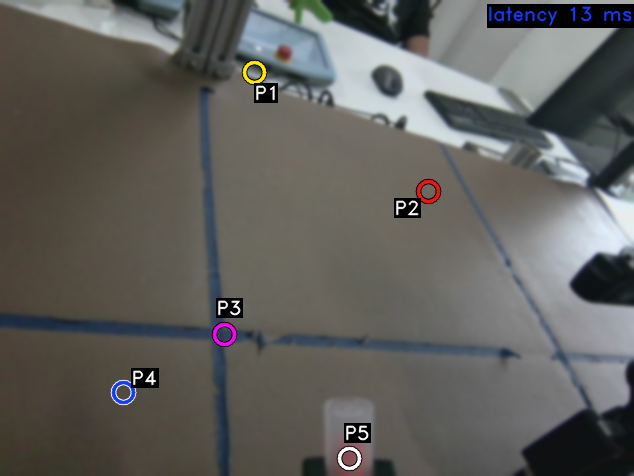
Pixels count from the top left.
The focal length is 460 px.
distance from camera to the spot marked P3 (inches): 14
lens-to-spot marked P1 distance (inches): 34
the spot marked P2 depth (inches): 25
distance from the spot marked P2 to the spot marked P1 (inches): 17
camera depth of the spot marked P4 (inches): 11
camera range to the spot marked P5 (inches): 6
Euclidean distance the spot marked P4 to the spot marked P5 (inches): 8
